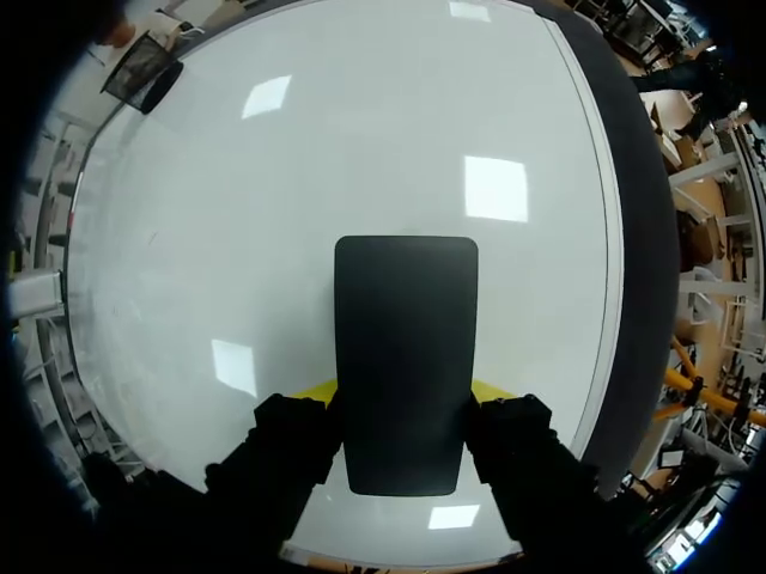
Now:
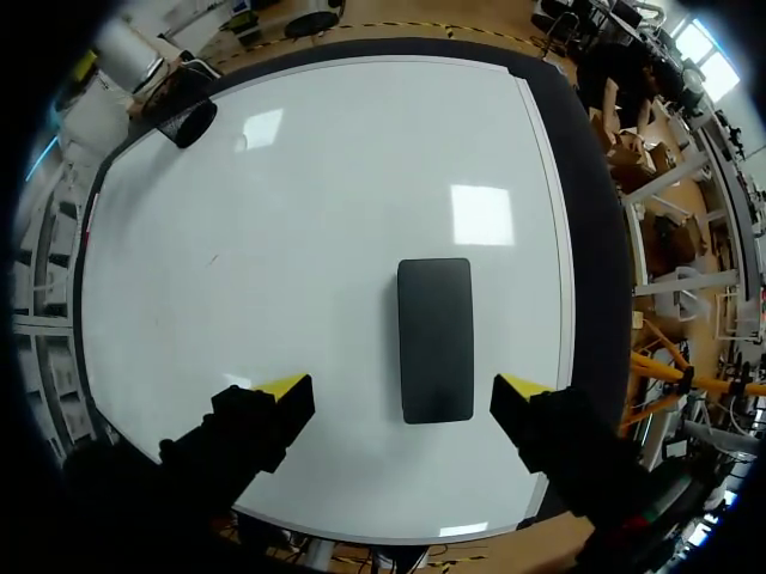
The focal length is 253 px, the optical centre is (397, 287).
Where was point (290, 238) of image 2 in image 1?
[225, 206]
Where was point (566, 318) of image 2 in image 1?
[607, 339]
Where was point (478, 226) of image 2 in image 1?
[494, 189]
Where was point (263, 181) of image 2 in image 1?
[209, 136]
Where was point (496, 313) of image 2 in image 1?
[511, 329]
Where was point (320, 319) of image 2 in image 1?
[254, 319]
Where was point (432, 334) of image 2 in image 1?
[394, 376]
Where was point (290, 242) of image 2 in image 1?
[224, 211]
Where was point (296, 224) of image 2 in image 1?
[233, 186]
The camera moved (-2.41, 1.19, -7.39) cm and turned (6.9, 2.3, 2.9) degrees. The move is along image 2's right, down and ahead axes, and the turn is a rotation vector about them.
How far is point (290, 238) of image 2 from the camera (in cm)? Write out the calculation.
Same point in image 1: (225, 206)
Lens distortion: too large to triangulate
Depth ≈ 20.1 cm
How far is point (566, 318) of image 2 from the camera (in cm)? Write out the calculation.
Same point in image 1: (607, 339)
Lens distortion: too large to triangulate
Depth ≈ 19.1 cm
